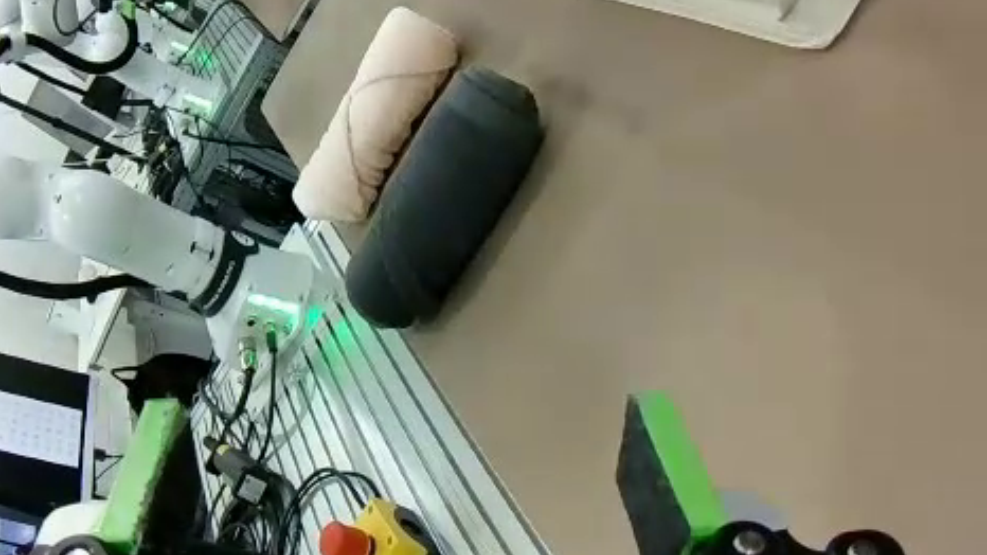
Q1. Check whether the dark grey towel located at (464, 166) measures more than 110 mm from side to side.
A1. No.

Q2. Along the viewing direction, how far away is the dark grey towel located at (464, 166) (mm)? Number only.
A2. 542

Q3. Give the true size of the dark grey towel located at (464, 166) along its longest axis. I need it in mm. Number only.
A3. 207

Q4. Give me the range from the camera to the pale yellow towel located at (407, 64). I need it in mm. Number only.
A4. 696

